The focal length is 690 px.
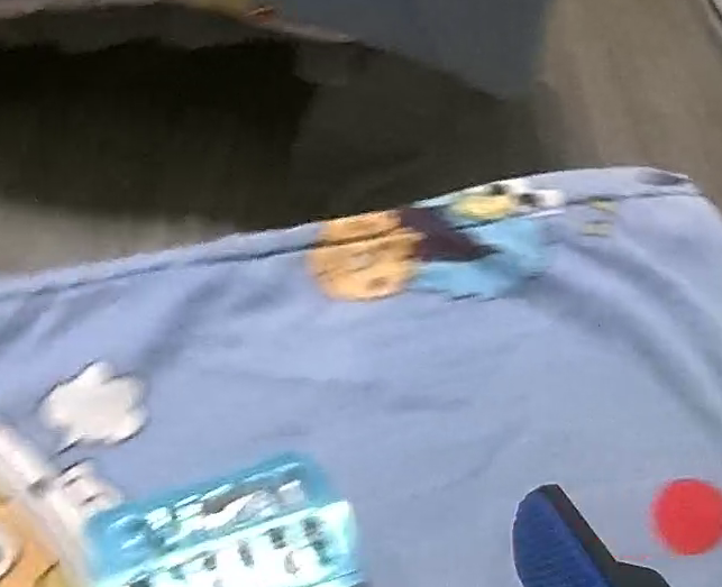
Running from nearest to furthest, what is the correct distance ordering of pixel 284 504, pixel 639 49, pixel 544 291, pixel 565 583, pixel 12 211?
pixel 565 583, pixel 284 504, pixel 544 291, pixel 12 211, pixel 639 49

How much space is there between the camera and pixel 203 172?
0.702 metres

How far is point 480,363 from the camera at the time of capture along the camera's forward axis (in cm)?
31.6

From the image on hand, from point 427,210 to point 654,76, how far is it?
74.0 centimetres

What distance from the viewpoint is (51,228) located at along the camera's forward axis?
2.091 feet

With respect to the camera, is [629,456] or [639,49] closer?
[629,456]

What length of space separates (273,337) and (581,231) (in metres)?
0.172

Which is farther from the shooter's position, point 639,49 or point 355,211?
point 639,49

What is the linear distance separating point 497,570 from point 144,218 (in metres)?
0.514

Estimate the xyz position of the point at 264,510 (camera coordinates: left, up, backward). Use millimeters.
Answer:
(35, -83, -254)

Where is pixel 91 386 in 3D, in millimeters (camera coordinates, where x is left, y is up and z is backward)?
(117, -41, -284)

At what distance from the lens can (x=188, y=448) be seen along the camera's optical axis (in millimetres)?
278

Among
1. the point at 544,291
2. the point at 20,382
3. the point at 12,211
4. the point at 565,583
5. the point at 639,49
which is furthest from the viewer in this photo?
the point at 639,49

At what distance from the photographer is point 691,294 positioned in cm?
34.1

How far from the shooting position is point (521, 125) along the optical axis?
0.803 meters

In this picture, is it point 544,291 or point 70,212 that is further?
point 70,212

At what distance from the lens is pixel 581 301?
0.335 metres

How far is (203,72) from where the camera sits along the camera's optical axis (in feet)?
2.645

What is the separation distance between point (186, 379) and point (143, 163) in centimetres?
46.9

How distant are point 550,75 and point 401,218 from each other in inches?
24.74

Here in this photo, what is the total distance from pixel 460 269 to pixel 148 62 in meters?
0.634

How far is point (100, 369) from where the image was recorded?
0.288 m

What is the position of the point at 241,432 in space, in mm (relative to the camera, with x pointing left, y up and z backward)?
(50, -59, -285)
